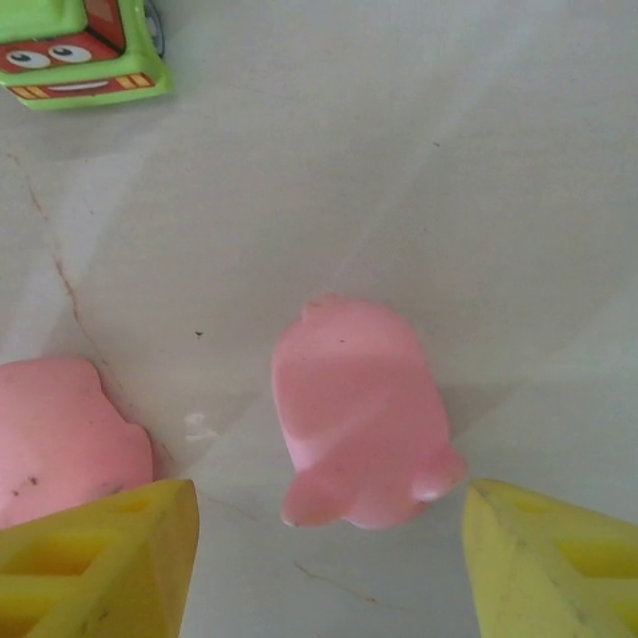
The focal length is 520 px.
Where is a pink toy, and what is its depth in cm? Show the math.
Location: (363, 419)
Edge pixels: (360, 302), (376, 528)
Apparent span = sqrt((376 - 360)^2 + (528 - 302)^2) = 227 px
Physical span ≈ 4.2 cm
Distance from the camera = focal length * physical span / apparent span = 520 * 4.2 / 227 = 9.6 cm
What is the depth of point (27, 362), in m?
0.10
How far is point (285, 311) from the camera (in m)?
0.11
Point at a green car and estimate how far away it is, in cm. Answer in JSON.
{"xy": [63, 53], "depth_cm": 8.3}
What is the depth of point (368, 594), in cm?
12.7
